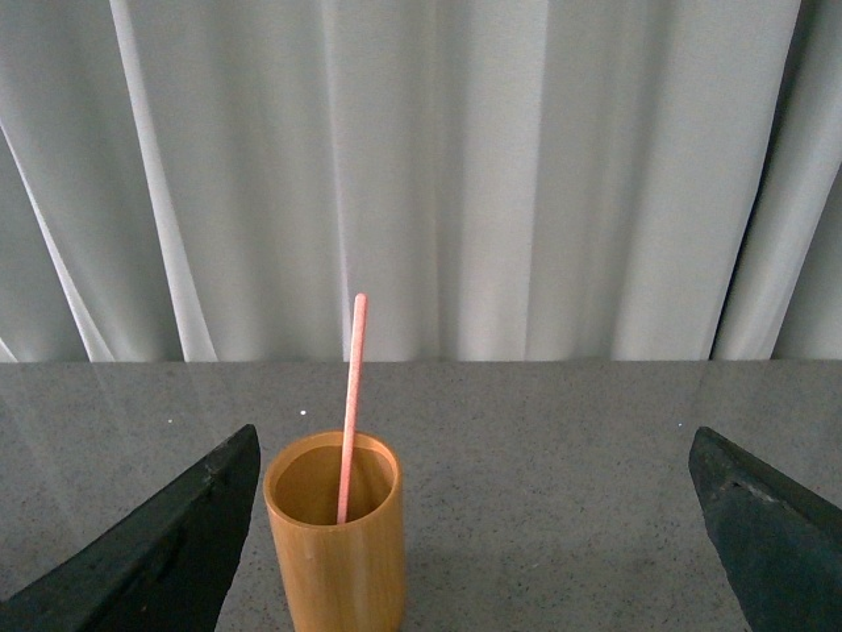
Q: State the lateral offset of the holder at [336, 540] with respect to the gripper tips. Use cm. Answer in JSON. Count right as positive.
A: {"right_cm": -5.4}
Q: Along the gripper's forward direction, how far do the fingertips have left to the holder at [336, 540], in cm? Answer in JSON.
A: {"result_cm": 10.4}
